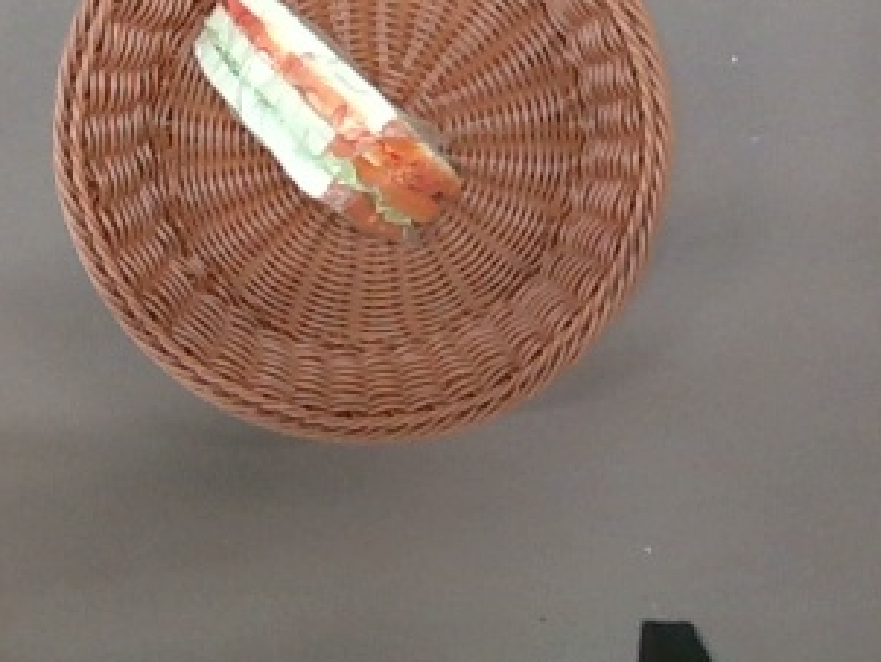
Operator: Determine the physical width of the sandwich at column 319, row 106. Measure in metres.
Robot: Approximately 0.051 metres.
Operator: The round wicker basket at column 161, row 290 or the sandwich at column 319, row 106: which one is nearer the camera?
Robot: Going with the sandwich.
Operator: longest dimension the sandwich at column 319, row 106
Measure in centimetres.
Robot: Roughly 14.9 centimetres at its longest.
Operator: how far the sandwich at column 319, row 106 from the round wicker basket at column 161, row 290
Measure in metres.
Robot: Estimated: 0.151 metres.
